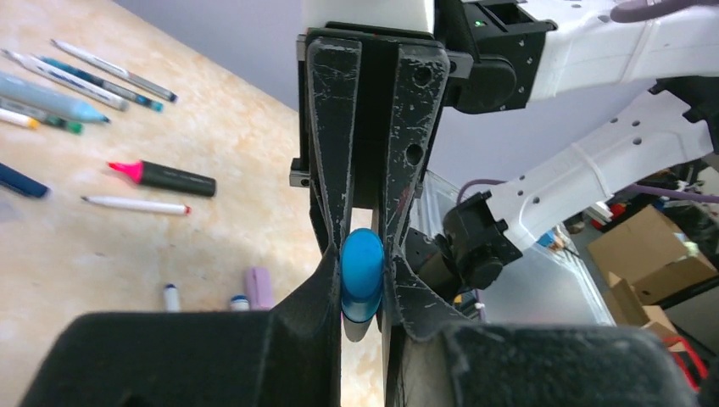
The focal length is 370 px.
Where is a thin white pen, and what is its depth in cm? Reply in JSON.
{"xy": [118, 203], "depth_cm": 32.4}
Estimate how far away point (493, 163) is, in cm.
74.8
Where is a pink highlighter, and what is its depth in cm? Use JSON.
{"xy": [258, 286], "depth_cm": 33.9}
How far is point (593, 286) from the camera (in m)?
0.87
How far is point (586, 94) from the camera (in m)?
0.65
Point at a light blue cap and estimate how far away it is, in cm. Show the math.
Location: (363, 250)
Edges: (362, 228), (362, 321)
Span in pixels = 321 - 228 = 93 px
Physical span ≈ 3.2 cm
Depth = focal length × physical span / span in pixels = 370 × 3.2 / 93 = 12.7 cm
